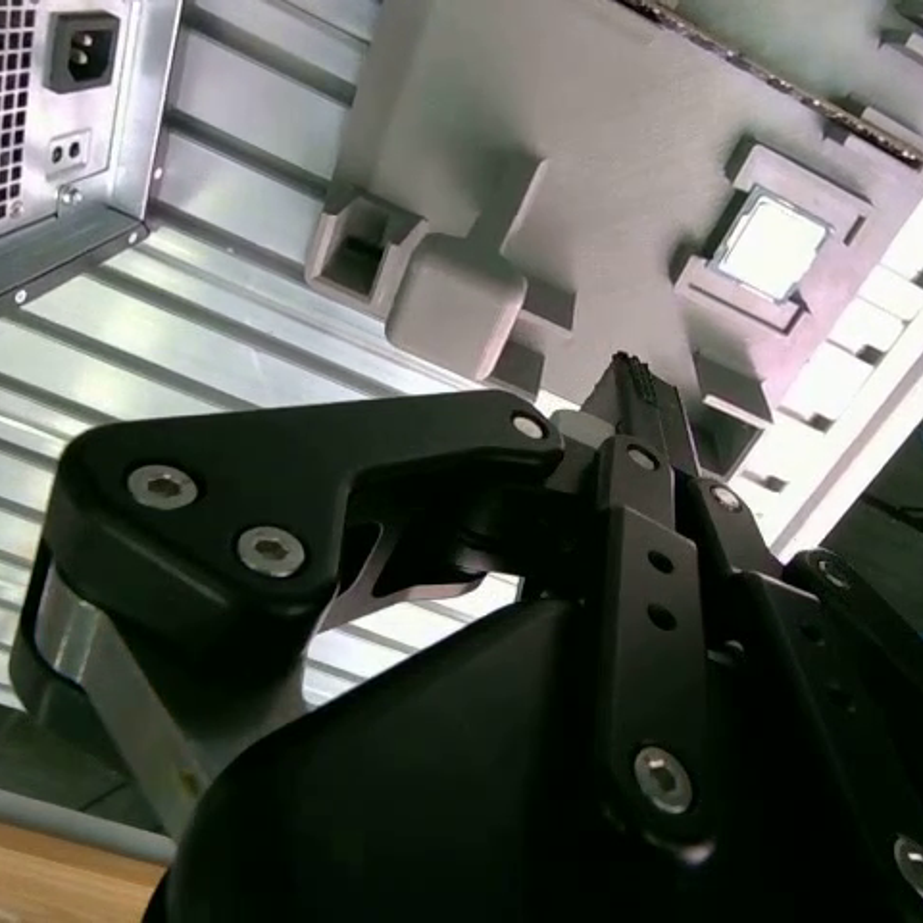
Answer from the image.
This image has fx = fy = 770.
Q: Measure the width of the cpu from the image.
A: I'd say 34 mm.
Q: For this image, determine the depth of the cpu.
A: That's 303 mm.
